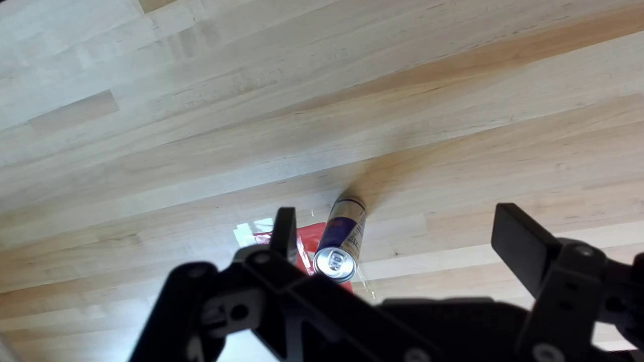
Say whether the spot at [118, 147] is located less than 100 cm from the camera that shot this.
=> Yes
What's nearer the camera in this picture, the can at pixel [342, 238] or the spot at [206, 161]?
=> can at pixel [342, 238]
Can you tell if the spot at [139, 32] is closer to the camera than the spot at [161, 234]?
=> Yes
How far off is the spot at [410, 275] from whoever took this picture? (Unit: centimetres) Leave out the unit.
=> 57.4
